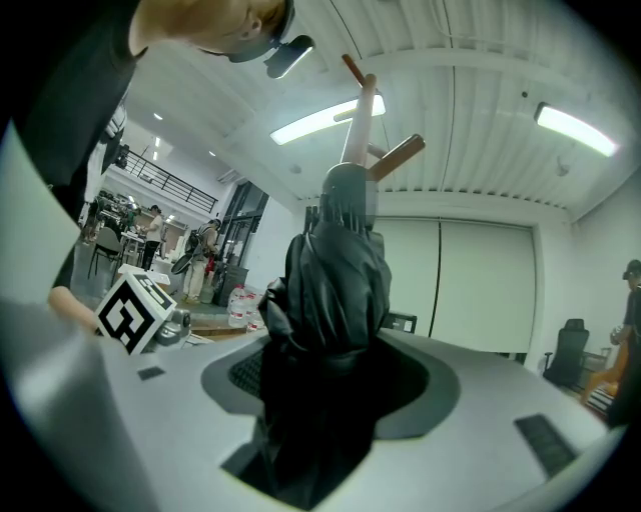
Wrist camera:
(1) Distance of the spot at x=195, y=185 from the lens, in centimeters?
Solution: The depth is 530.1 cm.
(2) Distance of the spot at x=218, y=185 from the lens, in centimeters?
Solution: The depth is 638.0 cm.
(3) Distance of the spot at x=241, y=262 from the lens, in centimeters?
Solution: The depth is 455.4 cm.
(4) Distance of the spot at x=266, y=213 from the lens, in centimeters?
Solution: The depth is 403.0 cm.
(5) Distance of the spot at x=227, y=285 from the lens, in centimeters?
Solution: The depth is 258.0 cm.
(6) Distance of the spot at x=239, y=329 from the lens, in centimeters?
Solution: The depth is 213.1 cm.
